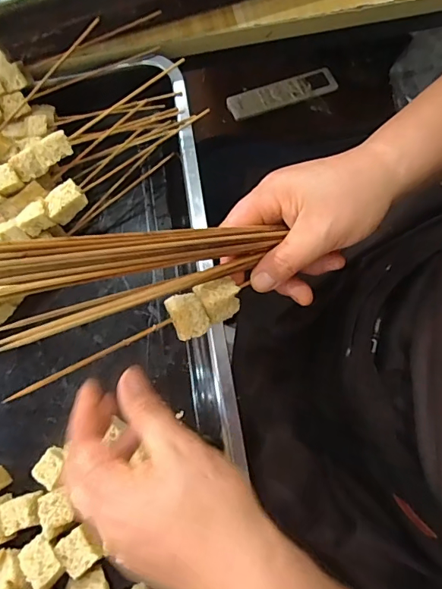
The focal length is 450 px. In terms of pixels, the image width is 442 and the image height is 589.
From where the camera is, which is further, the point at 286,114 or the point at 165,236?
the point at 286,114

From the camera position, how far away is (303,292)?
328 mm

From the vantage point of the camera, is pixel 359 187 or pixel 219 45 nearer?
pixel 359 187

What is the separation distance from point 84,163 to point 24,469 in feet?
0.919

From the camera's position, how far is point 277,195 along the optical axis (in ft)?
0.987

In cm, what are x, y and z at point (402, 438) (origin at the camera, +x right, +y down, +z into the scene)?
(14.5, 10.9, 38.3)

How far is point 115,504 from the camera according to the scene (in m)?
0.270

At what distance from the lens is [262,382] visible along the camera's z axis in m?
0.604

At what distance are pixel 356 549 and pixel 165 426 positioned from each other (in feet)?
0.861

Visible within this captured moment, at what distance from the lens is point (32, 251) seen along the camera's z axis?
23.2 centimetres

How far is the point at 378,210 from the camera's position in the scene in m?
0.299

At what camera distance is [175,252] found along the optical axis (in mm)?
274

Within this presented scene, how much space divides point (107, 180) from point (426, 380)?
329 millimetres

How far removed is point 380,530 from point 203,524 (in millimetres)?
263

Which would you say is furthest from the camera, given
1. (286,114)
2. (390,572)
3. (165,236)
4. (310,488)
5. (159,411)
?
(286,114)

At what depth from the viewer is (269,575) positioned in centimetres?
25.4

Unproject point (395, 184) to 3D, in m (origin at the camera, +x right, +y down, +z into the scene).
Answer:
(0.117, -0.077, 0.296)

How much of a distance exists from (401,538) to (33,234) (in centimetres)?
43.0

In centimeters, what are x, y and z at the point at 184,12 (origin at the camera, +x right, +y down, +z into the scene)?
(-3.7, -29.6, 43.0)

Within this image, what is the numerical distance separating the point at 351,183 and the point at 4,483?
14.53 inches

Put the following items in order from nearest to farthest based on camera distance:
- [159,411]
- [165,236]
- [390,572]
[165,236] < [159,411] < [390,572]

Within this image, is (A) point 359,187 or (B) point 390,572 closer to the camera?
(A) point 359,187

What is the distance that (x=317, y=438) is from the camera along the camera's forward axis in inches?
20.66
